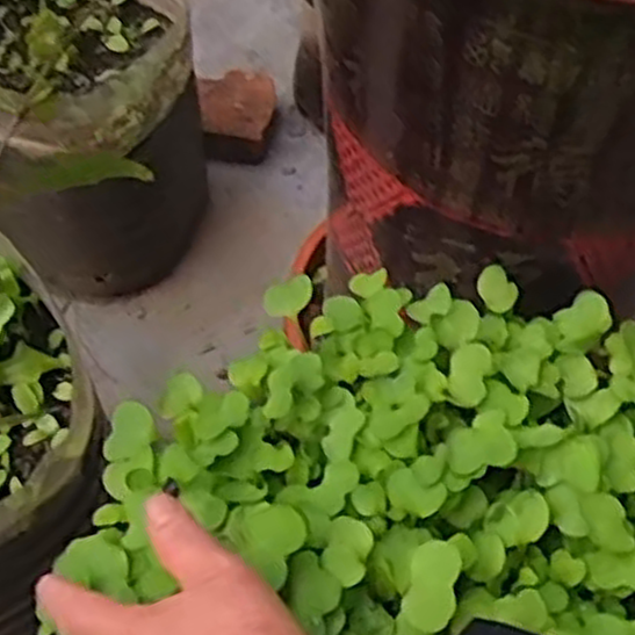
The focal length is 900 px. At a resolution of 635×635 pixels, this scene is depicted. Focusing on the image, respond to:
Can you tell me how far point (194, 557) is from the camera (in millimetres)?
354

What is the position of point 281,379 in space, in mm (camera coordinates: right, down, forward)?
(-18, 30, 446)

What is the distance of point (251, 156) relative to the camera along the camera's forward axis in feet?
3.663

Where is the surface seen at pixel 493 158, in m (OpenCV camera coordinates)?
(0.097, -0.087, 0.490)

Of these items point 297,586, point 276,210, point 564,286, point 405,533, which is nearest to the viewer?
point 297,586

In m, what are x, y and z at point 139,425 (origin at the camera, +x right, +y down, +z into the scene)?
(-0.090, 0.055, 0.460)

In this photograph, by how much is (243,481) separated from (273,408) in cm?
3.8

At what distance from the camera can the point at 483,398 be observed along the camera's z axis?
1.394 ft

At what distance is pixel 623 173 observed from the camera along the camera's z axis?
1.572 feet

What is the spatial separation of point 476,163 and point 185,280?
0.584 m

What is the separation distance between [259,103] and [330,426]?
2.463 ft

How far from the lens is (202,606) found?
331 millimetres

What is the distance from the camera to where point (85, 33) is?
2.944 feet

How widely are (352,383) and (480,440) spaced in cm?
8.3

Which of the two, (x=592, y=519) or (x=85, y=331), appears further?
(x=85, y=331)

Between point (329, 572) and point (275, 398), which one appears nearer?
point (329, 572)

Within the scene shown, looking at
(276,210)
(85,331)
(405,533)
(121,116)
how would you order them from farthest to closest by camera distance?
(276,210), (85,331), (121,116), (405,533)

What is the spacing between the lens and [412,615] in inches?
14.65

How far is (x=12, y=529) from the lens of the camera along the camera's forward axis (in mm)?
580

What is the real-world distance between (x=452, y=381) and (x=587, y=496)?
0.080 metres

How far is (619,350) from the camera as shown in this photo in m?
0.467

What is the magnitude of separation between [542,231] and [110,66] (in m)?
0.547

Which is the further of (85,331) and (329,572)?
(85,331)
